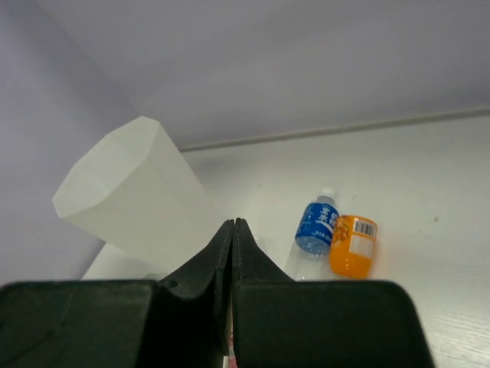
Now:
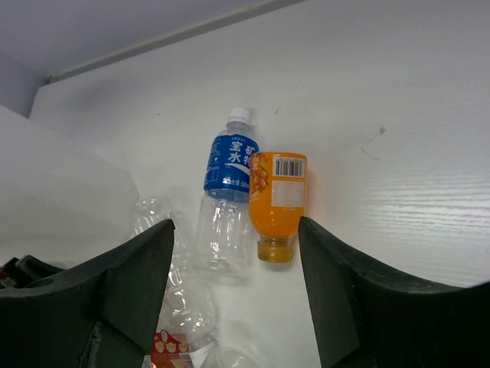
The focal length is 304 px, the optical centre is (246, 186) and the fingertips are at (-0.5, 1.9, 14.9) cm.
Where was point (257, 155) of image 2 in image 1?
[342, 216]
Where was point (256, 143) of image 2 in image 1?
[338, 213]
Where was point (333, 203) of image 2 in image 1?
[393, 265]
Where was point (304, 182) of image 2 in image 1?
[373, 242]
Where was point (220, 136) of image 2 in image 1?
[313, 203]
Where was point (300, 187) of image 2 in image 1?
[370, 244]
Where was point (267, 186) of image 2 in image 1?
[347, 238]
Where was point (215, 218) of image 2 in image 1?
[298, 261]
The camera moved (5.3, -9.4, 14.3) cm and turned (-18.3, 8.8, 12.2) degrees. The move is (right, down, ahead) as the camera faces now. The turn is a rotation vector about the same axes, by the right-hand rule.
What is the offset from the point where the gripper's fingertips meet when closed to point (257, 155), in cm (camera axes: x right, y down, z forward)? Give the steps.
Same point in image 1: (342, 216)
Lens distortion: small
Corrected for the turn = (342, 216) rotated by (18.3, -8.8, -12.2) degrees = (288, 103)
Parallax in y = 103 - 155 = -52 px
Pixels from centre = 103 - 186 = -83 px
Depth = (focal length * move down - pixels from centre * move ahead) / parallax = (304 * (-9.4) - (-83) * 14.3) / (-52) = (-2857.6 - (-1186.9)) / (-52) = -1670.7 / (-52) = 32.1 cm
Right of the camera = (x - centre x) * depth / focal length = (257 - 246) * 32.1 / 304 = 1.2 cm
Down from the camera = (y - centre y) * depth / focal length = (155 - 186) * 32.1 / 304 = -3.3 cm
From the fingertips = (right, down, depth) - fingertips = (1.2, -3.3, 32.1) - (-0.5, 1.9, 14.9) = (1.7, -5.2, 17.2) cm
Between the fingers? no
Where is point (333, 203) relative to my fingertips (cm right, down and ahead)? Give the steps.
Same point in image 1: (393, 265)
Lens distortion: small
Corrected for the turn = (393, 265) rotated by (18.3, -8.8, -12.2) degrees = (340, 140)
Parallax in y = 140 - 203 = -63 px
Pixels from centre = 140 - 186 = -46 px
Depth = (focal length * move down - pixels from centre * move ahead) / parallax = (304 * (-9.4) - (-46) * 14.3) / (-63) = (-2857.6 - (-657.8)) / (-63) = -2199.8 / (-63) = 34.9 cm
Right of the camera = (x - centre x) * depth / focal length = (333 - 246) * 34.9 / 304 = 10.0 cm
Down from the camera = (y - centre y) * depth / focal length = (203 - 186) * 34.9 / 304 = 2.0 cm
From the fingertips = (right, down, depth) - fingertips = (10.0, 2.0, 34.9) - (-0.5, 1.9, 14.9) = (10.5, 0.1, 20.0) cm
Between the fingers? no
